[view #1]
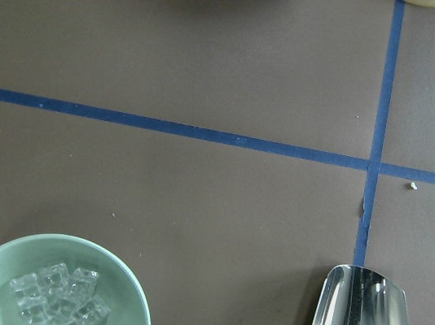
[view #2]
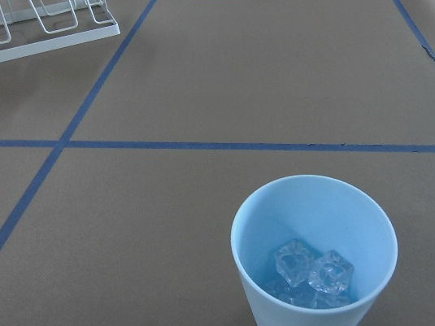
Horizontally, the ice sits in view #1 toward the left.
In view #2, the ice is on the right.
